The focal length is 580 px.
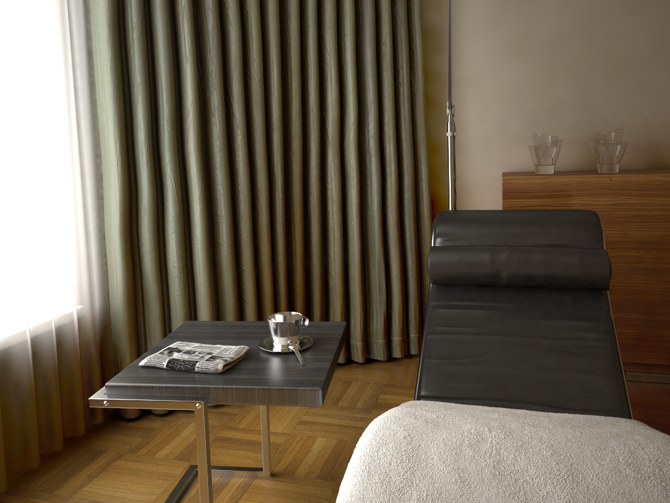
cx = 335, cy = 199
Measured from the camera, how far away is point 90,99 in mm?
2205

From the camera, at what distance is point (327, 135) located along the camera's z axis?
2677mm

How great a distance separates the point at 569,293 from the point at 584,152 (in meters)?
1.23

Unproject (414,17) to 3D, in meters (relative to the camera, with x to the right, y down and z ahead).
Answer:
(0.39, -0.89, 2.82)

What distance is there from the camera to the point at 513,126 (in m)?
2.95

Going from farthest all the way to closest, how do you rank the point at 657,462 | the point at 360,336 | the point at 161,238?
1. the point at 360,336
2. the point at 161,238
3. the point at 657,462

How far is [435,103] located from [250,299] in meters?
1.42

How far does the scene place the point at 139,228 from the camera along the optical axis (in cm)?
227

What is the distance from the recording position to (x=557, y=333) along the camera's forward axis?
176 centimetres

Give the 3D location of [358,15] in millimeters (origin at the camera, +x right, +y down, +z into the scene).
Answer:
(112, -862, 2710)

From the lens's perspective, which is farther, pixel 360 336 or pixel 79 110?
pixel 360 336

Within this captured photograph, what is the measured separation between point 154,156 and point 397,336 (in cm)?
142

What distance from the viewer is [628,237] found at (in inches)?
96.4

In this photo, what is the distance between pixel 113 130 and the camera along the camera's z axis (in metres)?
2.17

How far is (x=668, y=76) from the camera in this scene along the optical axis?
274cm

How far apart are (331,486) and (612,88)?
2217 millimetres

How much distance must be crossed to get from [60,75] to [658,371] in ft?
8.83

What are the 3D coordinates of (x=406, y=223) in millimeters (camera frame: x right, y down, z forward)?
(351, 119, 2831)

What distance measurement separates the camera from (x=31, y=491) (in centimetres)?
183

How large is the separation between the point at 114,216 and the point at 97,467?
34.7 inches

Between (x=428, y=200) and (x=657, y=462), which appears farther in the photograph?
(x=428, y=200)

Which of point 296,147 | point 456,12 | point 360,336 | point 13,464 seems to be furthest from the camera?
point 456,12

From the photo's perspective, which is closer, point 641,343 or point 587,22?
point 641,343
